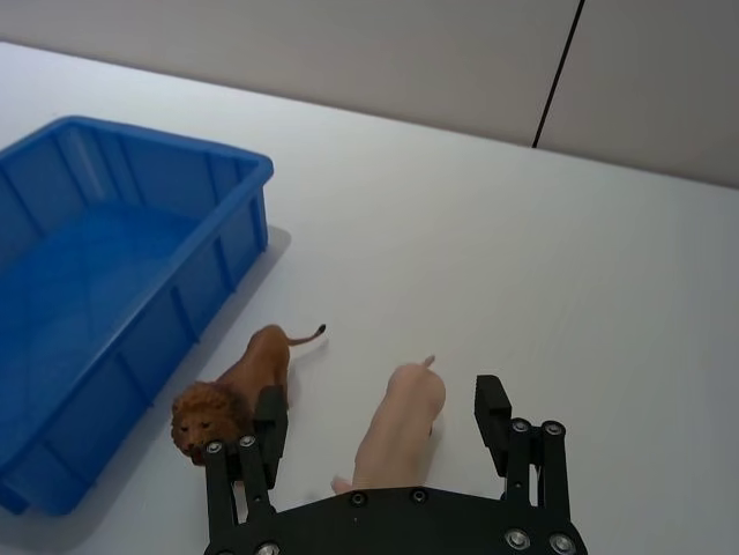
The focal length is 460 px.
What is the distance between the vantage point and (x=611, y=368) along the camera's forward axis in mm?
291

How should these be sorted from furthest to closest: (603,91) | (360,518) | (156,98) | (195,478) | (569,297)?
1. (156,98)
2. (603,91)
3. (569,297)
4. (195,478)
5. (360,518)

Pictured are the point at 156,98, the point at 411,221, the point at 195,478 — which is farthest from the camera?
the point at 156,98

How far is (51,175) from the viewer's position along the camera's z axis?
1.116 ft

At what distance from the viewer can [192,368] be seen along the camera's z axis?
0.275 meters

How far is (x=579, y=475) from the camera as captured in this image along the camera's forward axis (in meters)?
0.240

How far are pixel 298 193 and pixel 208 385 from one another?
0.253 metres

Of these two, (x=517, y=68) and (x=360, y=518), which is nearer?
(x=360, y=518)

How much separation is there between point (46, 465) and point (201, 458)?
2.68 inches

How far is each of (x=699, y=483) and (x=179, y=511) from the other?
268 mm

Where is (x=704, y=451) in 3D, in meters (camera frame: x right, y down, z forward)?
(0.190, 0.098, 0.254)

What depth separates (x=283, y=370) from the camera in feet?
0.794

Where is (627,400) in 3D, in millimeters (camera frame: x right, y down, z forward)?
(158, 74, 274)

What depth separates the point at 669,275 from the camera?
0.357 meters

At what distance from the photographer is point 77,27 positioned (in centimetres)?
59.0

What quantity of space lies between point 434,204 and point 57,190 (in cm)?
30.7

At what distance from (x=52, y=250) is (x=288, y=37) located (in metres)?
0.338

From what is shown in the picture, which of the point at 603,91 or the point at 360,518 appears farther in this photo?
the point at 603,91

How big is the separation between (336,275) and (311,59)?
310 mm

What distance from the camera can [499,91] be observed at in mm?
477

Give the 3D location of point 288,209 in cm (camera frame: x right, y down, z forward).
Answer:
(-6.8, -5.9, 39.4)

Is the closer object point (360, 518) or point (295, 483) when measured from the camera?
point (360, 518)

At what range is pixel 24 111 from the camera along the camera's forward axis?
501 millimetres
